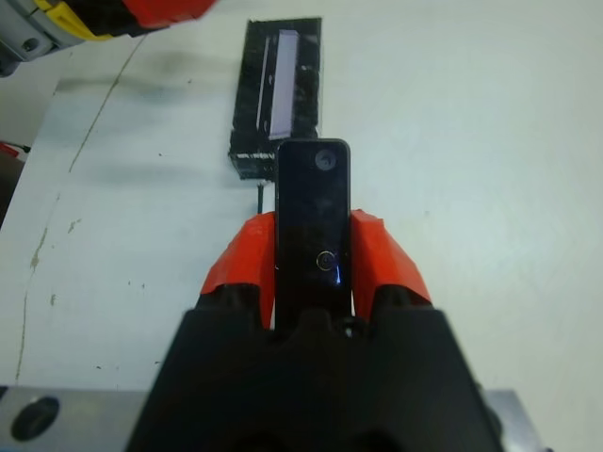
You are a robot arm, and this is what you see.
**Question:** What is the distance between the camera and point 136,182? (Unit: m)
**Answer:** It's about 0.199 metres away.

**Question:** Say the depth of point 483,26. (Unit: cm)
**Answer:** Estimated at 20.7 centimetres.

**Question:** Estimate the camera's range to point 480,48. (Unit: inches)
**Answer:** 7.9 inches or so.

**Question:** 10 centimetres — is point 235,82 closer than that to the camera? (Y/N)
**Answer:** N

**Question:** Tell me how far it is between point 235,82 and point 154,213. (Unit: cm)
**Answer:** Looks like 11.9 centimetres.

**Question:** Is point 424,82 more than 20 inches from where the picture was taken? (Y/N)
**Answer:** N

